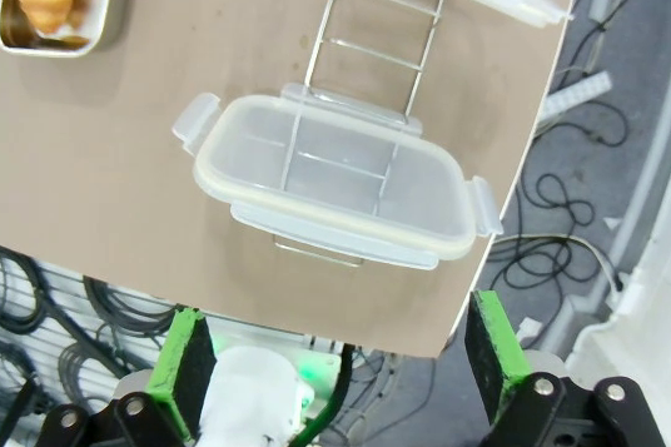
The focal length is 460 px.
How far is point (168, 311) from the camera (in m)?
0.604
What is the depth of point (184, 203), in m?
0.418
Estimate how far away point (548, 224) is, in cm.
141.0
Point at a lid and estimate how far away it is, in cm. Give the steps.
Location: (333, 180)
Edges: (179, 137), (500, 226)
Apparent size = √((500 − 179)² + (226 − 137)²) = 333 px
Actual size ≈ 22.6 cm
Distance = focal length × actual size / apparent size = 460 × 22.6 / 333 = 31.2 cm
